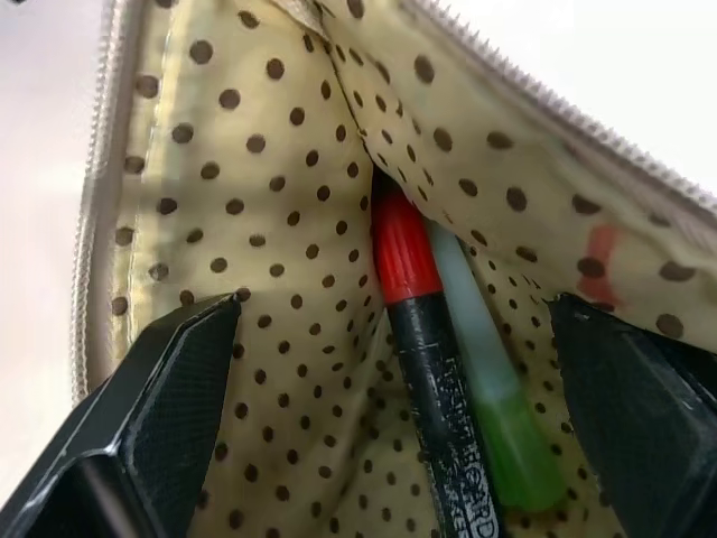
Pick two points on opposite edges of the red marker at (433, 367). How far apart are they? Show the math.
True span ≈ 1.6 cm
Endpoints: (403, 375), (460, 361)
Apparent span = sqrt((460 - 403)^2 + (375 - 361)^2) = 59 px
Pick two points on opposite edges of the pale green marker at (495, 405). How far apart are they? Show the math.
True span ≈ 6.4 cm
Endpoints: (441, 281), (541, 510)
Apparent span = sqrt((541 - 441)^2 + (510 - 281)^2) = 250 px
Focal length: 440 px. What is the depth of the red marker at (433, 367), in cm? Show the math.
Depth = focal length * true span / apparent span = 440 * 1.6 / 59 = 11.9 cm
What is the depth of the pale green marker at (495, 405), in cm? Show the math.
Depth = focal length * true span / apparent span = 440 * 6.4 / 250 = 11.3 cm
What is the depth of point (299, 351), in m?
0.114
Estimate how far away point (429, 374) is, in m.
0.115
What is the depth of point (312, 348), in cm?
11.7
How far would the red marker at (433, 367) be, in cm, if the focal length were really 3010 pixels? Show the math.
Depth = focal length * true span / apparent span = 3010 * 1.6 / 59 = 81.6 cm
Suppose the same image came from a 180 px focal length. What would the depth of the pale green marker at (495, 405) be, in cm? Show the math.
Depth = focal length * true span / apparent span = 180 * 6.4 / 250 = 4.6 cm
